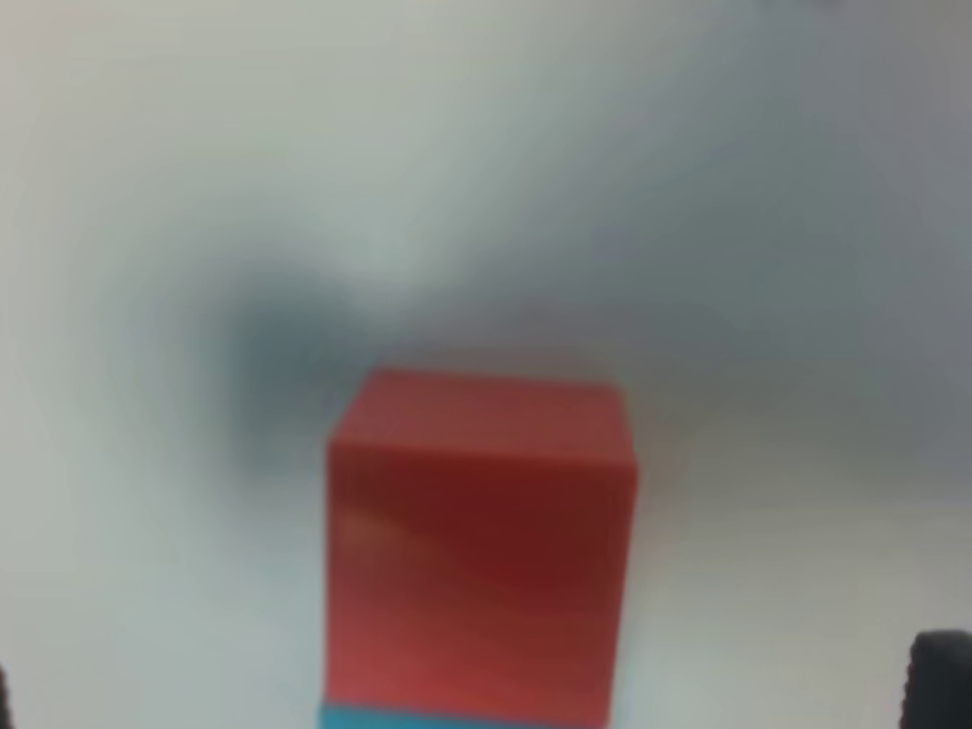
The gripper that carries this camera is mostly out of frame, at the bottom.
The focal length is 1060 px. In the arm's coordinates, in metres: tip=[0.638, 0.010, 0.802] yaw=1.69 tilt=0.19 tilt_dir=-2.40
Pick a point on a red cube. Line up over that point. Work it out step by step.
Red cube: pixel (482, 530)
Where the gripper would land: (460, 594)
Gap right in the picture ≈ 0.003 m
Gap up in the picture ≈ 0.010 m
Picture right, in the arm's axes = (cos(yaw), sin(yaw)) = (cos(1.69), sin(1.69)) = (-0.119, 0.993)
Picture up, in the arm's axes = (-sin(yaw), cos(yaw)) = (-0.993, -0.119)
Move = gap right × picture right + gap up × picture up = 0.003 × (-0.119, 0.993) + 0.010 × (-0.993, -0.119) = (-0.010, 0.002) m
Target = tip + move = (0.638, 0.010) + (-0.010, 0.002) = (0.628, 0.012) m
Length of the move = √((-0.010)² + 0.002²) = 0.010 m
Lined up before moving (within 0.02 m)? 0.010 < 0.02, so yes
